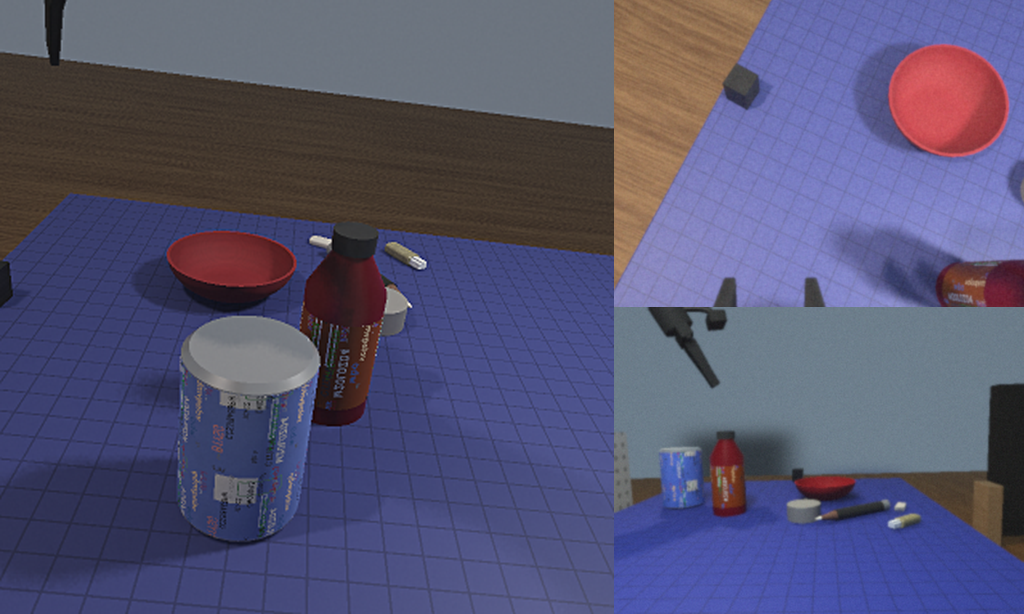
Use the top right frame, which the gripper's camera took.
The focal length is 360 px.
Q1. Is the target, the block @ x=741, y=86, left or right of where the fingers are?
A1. left

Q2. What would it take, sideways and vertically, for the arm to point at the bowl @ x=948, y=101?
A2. right by 190mm, up by 46mm

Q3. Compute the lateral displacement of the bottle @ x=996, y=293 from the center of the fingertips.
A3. right by 163mm

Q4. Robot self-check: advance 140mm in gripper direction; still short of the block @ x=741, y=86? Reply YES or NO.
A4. YES

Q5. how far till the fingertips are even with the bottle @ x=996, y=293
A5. 119mm

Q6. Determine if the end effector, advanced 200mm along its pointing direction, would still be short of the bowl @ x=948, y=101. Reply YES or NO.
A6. YES

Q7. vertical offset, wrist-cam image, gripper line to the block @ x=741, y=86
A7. up by 63mm

